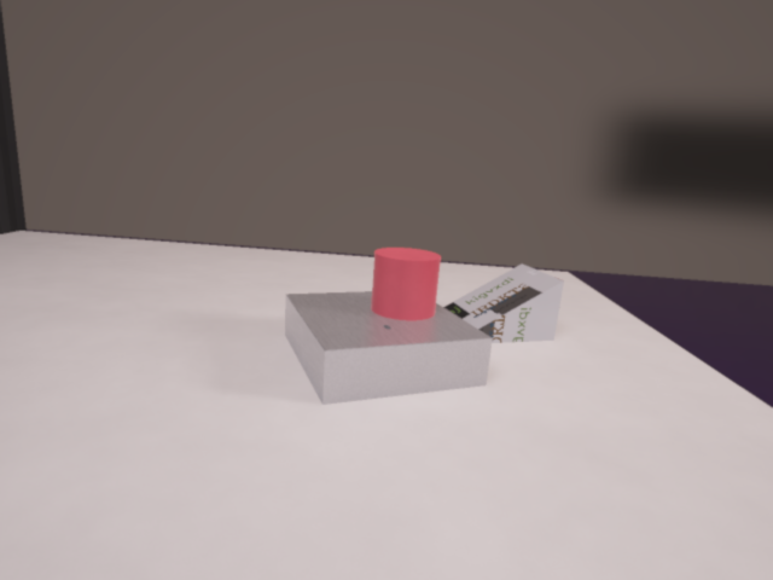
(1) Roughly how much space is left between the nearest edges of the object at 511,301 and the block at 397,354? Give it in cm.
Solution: 1.2 cm
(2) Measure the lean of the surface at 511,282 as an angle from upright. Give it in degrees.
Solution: 62°
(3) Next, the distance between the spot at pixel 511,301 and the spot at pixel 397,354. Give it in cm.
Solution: 16.8 cm
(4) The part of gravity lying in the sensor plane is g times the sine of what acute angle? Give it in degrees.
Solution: 75°
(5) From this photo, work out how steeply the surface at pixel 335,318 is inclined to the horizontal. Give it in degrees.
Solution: 0°
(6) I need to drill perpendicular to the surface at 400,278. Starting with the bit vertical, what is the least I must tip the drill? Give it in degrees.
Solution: 90°
